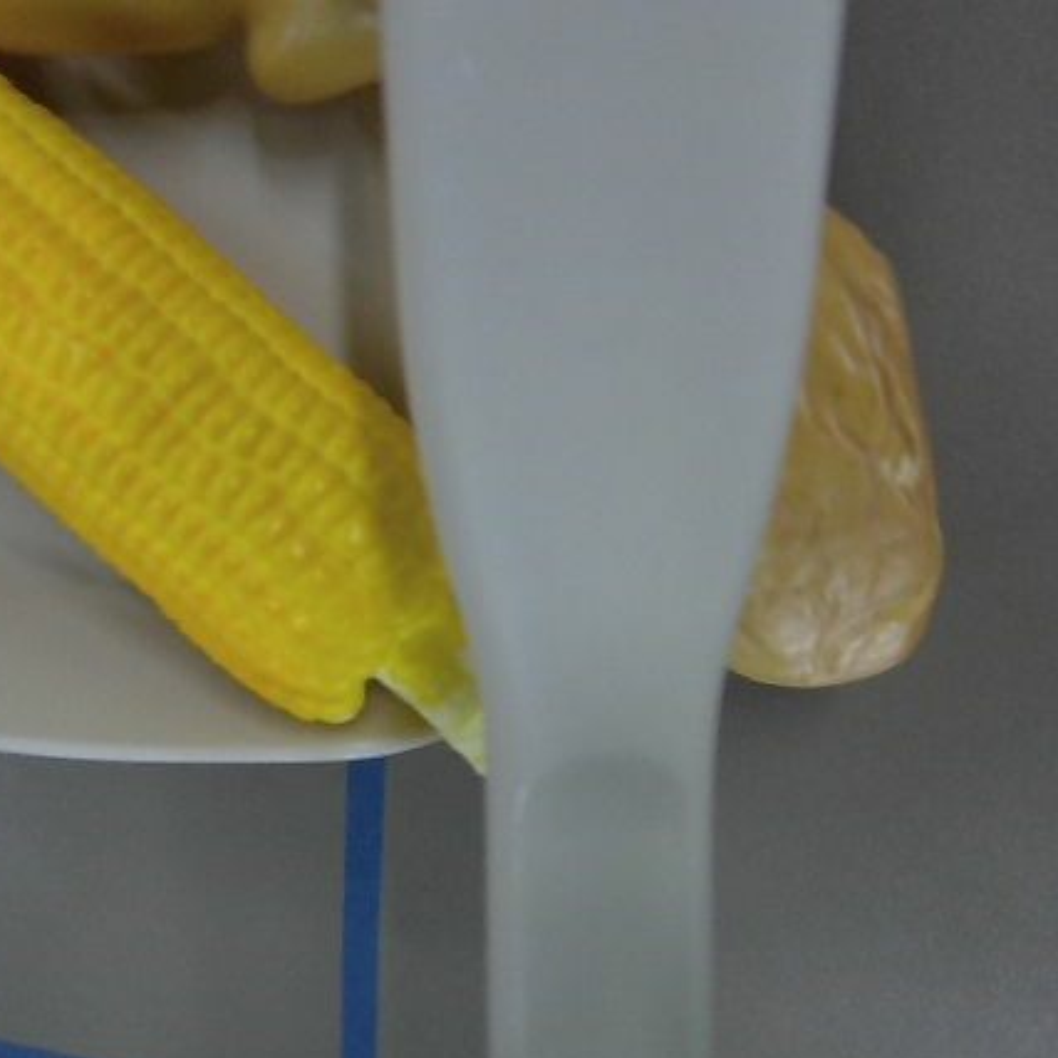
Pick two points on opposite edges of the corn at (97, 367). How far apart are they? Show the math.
Physical size ≈ 5.1 cm
Edge pixels: (5, 468), (207, 249)
Size in the image = √((207 − 5)² + (468 − 249)²) = 298 px
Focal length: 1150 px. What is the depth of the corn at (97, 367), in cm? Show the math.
Depth = focal length × physical size ÷ size in the image = 1150 × 5.1 ÷ 298 = 19.7 cm
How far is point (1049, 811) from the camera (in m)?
0.251
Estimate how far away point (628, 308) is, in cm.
11.4
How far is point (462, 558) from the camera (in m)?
0.122
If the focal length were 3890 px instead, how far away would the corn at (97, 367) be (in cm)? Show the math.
Depth = focal length × physical size ÷ size in the image = 3890 × 5.1 ÷ 298 = 66.6 cm
